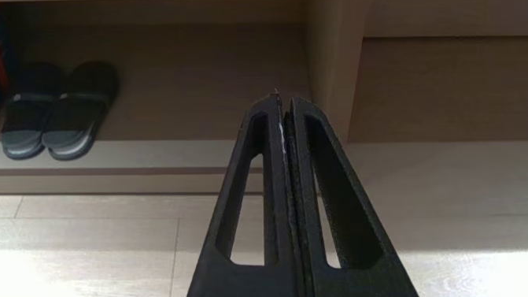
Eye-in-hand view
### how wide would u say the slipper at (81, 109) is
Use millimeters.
The real width of the slipper at (81, 109) is roughly 102mm.

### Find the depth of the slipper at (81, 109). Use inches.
Along the camera's viewing axis, the slipper at (81, 109) is 39.6in out.

